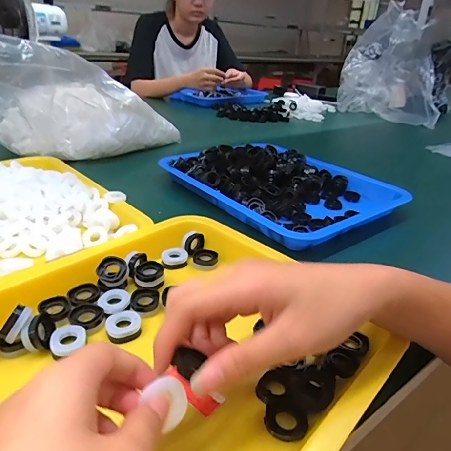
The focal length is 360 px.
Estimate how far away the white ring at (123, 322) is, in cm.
28.8
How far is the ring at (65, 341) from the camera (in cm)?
27.0
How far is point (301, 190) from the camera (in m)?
0.53
